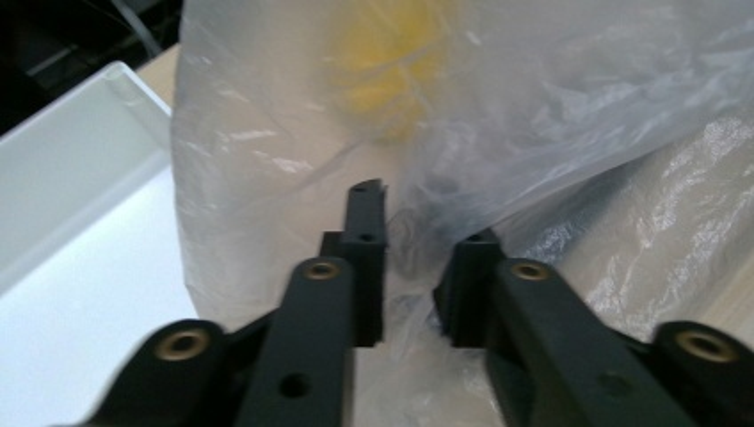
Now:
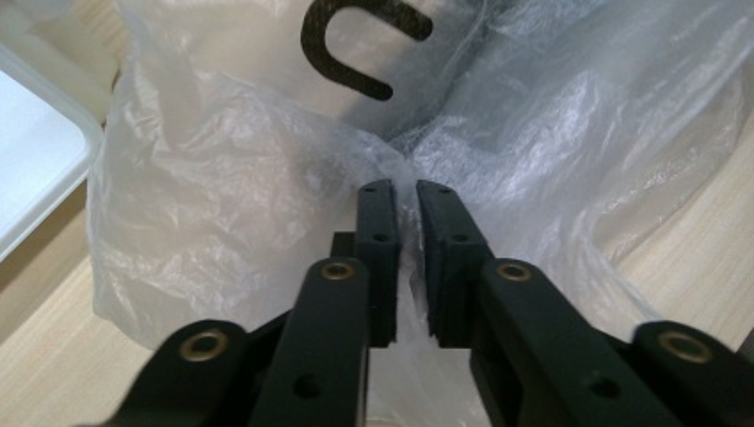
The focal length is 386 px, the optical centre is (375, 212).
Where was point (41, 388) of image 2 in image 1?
out of view
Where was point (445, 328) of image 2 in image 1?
on the gripper
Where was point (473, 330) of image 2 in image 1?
on the gripper
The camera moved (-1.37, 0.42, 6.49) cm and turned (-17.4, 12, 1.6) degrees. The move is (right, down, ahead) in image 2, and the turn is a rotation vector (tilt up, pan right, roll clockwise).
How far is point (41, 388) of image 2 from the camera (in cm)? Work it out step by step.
In image 1: out of view, so can't triangulate
Depth by eye ~ 15.5 cm
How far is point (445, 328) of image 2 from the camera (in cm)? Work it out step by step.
In image 1: it moves with the camera, so can't triangulate
Depth by eye ~ 8.3 cm
